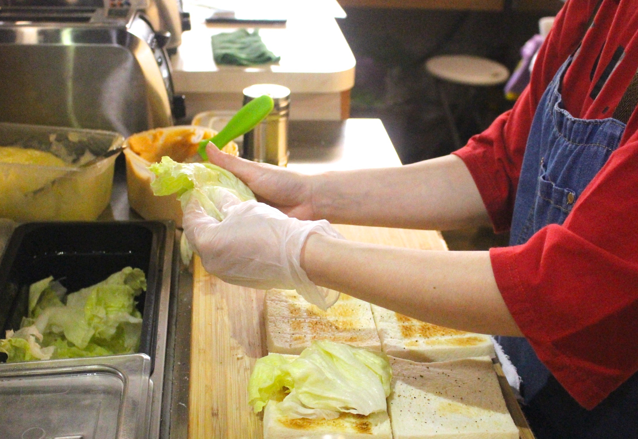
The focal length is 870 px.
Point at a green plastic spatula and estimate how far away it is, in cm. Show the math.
Position in the image: (240, 123)
Endpoints: (199, 154), (272, 98)
Size in pixels = sqrt((272 - 199)**2 + (154 - 98)**2) = 92 px
Actual size ~ 10.6 cm
Distance = focal length * actual size / size in pixels = 870 * 10.6 / 92 = 100.2 cm
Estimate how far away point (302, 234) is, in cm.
83.8
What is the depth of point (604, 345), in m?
0.772
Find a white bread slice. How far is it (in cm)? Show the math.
Position in the image: (427, 339)
Endpoints: (377, 329), (494, 354)
Size in pixels = sqrt((494 - 377)**2 + (354 - 329)**2) = 120 px
Actual size ~ 13.0 cm
Distance = focal length * actual size / size in pixels = 870 * 13.0 / 120 = 94.2 cm
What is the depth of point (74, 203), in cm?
103.0
